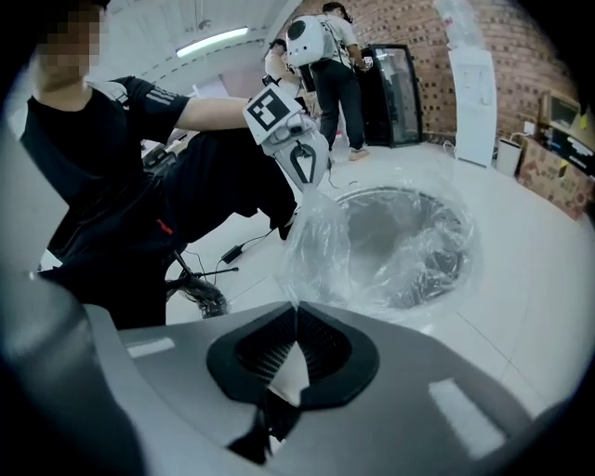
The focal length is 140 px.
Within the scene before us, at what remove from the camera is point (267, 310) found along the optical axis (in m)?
0.090

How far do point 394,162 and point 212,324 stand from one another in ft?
4.487

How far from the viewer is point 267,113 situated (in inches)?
7.09

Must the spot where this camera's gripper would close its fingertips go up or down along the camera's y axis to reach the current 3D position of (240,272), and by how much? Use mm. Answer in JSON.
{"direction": "down", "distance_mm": 153}

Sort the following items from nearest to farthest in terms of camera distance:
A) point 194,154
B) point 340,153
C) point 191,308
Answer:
1. point 194,154
2. point 191,308
3. point 340,153

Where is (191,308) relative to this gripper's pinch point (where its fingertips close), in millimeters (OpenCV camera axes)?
(-554, 345, 480)

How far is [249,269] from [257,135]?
0.618 metres

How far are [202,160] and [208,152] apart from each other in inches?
1.12

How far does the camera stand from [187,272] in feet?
1.487

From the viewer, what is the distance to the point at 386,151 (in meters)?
1.161

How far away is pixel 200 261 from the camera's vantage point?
88.9 centimetres

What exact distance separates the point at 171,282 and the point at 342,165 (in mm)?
1434

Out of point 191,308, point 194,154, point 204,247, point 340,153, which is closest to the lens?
point 194,154

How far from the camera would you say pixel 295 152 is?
24.3cm

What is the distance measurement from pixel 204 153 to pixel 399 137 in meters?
1.725

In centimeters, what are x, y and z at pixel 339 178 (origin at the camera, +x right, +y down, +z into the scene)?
(32.2, -41.7, 101.2)

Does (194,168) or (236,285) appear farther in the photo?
(236,285)

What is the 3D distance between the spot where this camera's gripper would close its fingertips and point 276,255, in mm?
593

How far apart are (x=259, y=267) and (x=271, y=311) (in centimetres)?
61.2

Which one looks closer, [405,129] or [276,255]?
[276,255]

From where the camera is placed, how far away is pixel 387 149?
1193 millimetres

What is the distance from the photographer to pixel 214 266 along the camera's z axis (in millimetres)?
792

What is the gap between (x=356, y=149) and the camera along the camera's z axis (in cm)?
116.5

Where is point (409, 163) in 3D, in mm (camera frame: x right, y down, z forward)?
(872, -547, 855)

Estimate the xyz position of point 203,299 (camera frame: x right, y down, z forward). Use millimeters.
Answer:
(-354, 249, 437)

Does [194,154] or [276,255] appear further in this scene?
[276,255]

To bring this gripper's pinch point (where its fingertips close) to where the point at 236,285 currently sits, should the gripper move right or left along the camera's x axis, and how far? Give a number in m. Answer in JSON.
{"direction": "left", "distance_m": 0.289}
